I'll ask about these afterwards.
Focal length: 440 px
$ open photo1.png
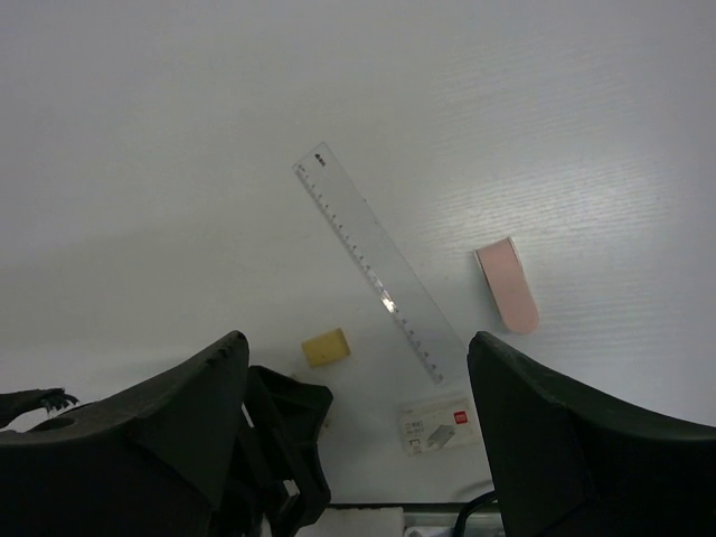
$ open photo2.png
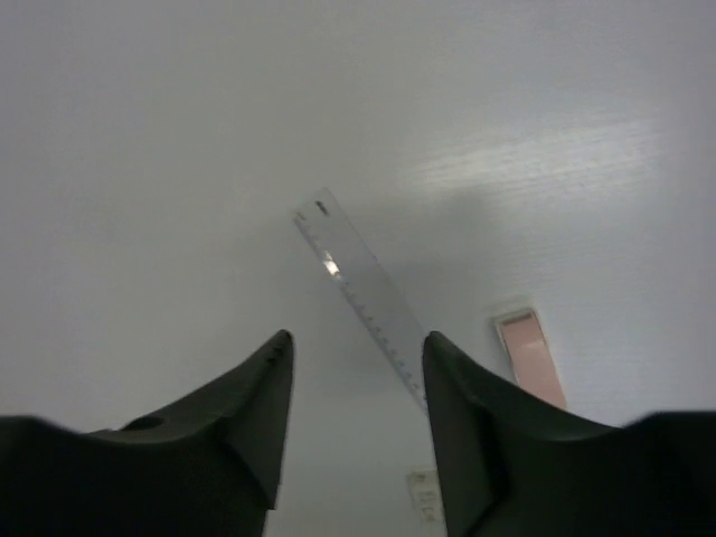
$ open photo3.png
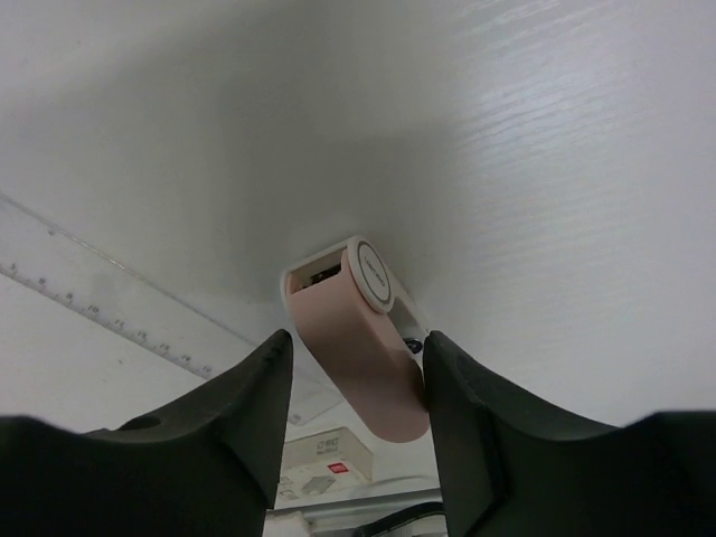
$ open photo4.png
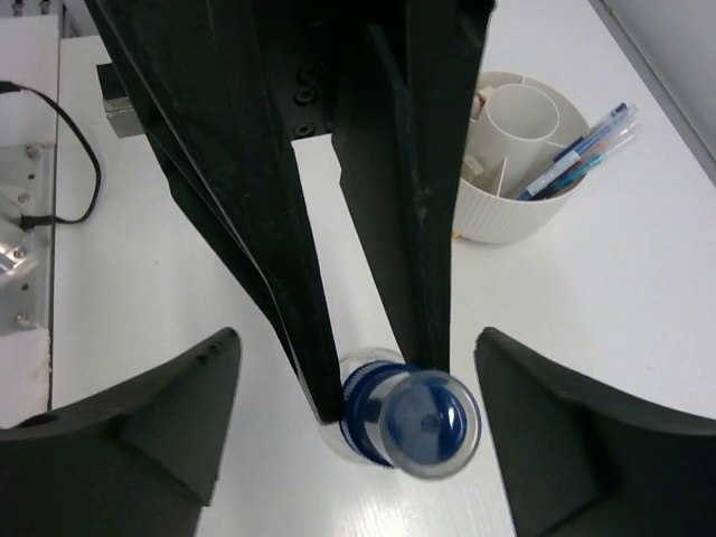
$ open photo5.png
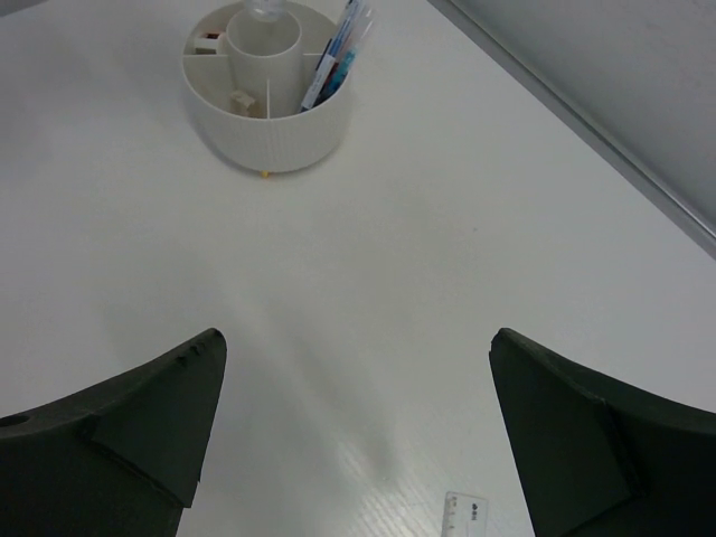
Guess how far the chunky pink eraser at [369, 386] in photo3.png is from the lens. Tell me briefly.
13.1 cm, roughly.
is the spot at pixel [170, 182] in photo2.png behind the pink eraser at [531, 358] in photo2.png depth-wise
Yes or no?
Yes
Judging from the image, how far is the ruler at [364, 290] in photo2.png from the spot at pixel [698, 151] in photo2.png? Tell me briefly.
About 21.9 cm, straight-line.
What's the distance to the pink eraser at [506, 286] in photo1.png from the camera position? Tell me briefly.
Somewhere near 28.6 cm.
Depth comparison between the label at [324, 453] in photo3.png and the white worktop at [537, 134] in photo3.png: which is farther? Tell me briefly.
Farther: the label
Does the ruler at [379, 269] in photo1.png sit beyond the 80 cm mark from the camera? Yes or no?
No
